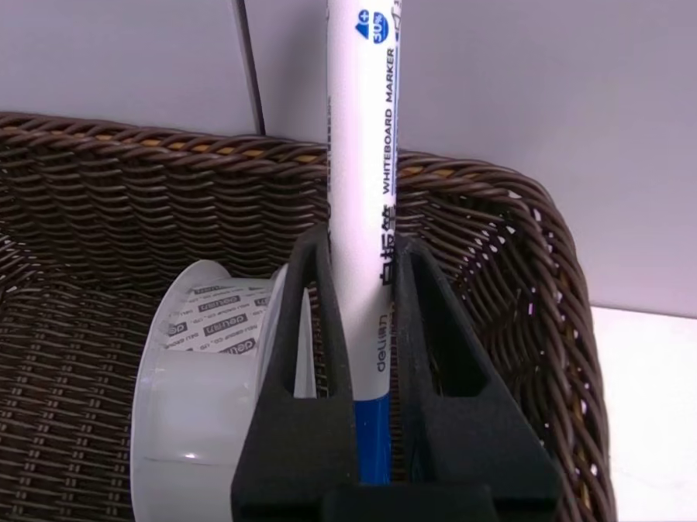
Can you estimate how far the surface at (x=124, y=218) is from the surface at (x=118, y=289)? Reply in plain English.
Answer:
Close to 6.1 cm.
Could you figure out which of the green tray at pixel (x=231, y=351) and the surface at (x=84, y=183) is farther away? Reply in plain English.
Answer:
I can't find the green tray in this picture.
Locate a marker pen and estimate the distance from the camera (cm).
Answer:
(x=364, y=132), 10.8 cm
